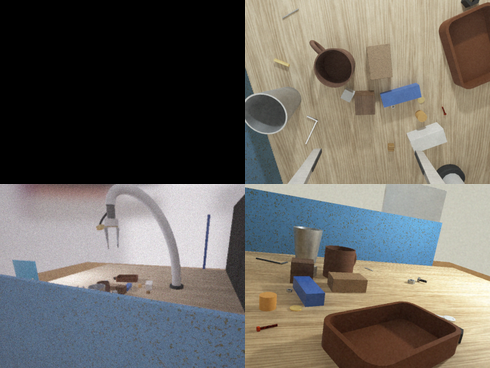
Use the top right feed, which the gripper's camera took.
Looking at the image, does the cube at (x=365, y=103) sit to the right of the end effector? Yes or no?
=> No
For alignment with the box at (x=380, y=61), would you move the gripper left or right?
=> Right
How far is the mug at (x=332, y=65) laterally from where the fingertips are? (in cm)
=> Left 9.3 centimetres
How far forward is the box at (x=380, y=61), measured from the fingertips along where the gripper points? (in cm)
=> Around 25.2 centimetres
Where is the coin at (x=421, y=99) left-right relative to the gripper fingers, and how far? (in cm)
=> Right 14.3 centimetres
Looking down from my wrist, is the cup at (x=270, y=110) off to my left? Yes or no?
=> Yes
